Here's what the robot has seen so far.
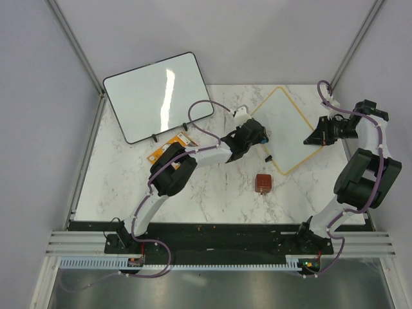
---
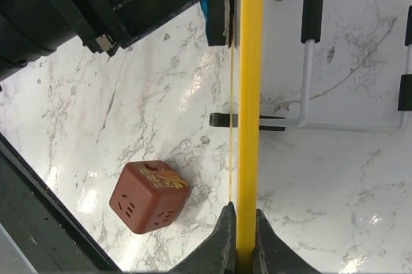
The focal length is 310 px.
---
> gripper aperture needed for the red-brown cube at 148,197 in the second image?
8.0 centimeters
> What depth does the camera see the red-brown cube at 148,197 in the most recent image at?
30.4 centimeters
